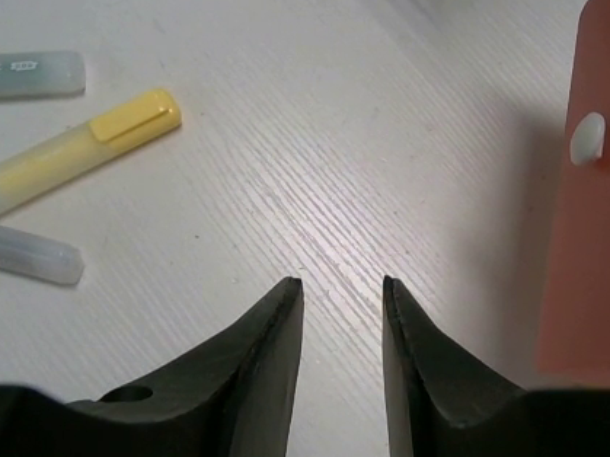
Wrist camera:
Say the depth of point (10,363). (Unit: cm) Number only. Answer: 29.1
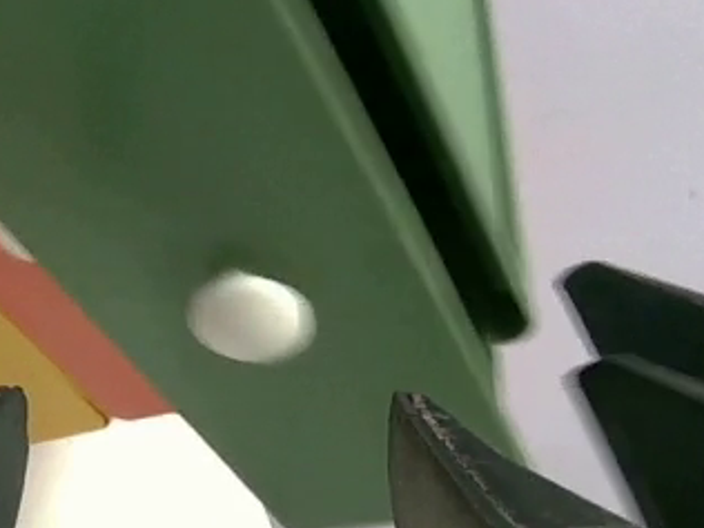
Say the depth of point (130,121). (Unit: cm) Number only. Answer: 13.7
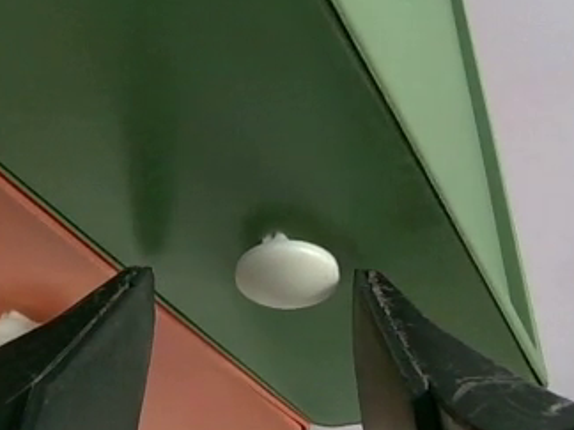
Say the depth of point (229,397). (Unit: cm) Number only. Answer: 20.4
